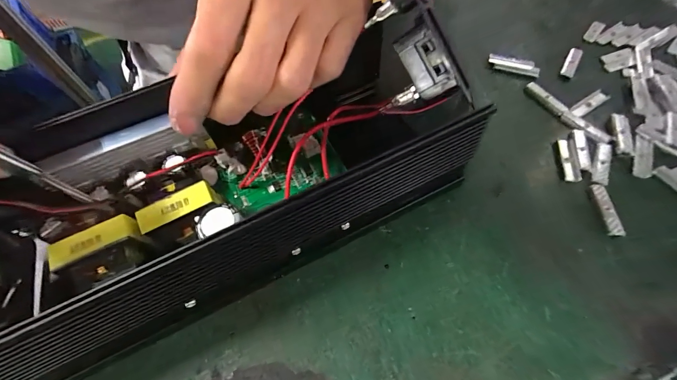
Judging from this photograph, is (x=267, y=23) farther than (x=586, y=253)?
No

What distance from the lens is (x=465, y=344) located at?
147 millimetres

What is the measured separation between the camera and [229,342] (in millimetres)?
155

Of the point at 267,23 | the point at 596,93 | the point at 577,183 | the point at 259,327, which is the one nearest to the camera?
the point at 267,23

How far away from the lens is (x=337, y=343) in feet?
0.497

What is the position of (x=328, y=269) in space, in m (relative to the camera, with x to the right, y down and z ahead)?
(-0.006, 0.042, 0.171)

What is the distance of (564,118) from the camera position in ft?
0.671

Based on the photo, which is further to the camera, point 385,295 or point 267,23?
point 385,295

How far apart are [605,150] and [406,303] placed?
14.9 centimetres

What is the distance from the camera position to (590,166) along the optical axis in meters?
0.184

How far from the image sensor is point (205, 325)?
0.523 ft

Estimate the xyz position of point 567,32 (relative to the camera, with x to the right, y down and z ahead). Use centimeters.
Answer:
(17.8, -12.3, 25.1)

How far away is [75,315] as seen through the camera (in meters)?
0.142

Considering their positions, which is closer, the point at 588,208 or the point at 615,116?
the point at 588,208

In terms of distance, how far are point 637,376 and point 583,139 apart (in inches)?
4.94

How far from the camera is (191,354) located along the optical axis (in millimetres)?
153

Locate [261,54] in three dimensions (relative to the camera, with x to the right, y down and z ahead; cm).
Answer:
(-3.3, -5.7, 13.6)

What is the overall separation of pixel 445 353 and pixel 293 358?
0.069 metres

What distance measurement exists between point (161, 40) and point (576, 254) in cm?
36.2

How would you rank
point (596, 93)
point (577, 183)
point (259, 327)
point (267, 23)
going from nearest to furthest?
point (267, 23) < point (259, 327) < point (577, 183) < point (596, 93)

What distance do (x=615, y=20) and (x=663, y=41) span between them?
0.111ft

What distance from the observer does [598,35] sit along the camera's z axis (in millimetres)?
239

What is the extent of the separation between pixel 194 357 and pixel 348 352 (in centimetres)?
7.2
